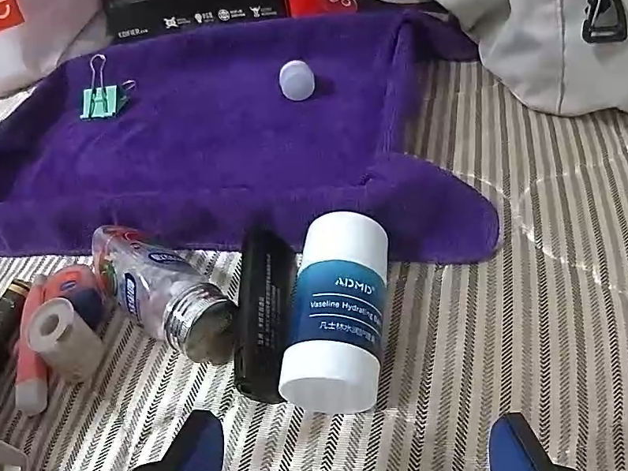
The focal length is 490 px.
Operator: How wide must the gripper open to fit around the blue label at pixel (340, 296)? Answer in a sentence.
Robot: To fit around the blue label at pixel (340, 296), the fingers should spread 33 mm.
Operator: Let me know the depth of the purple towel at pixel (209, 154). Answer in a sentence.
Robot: The scene depth at the purple towel at pixel (209, 154) is 288 mm.
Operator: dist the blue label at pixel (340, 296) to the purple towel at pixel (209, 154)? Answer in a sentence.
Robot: The purple towel at pixel (209, 154) lies at a distance from the blue label at pixel (340, 296) of about 168 mm.
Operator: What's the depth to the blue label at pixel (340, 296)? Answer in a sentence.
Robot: Along the camera's viewing axis, the blue label at pixel (340, 296) is 176 mm out.
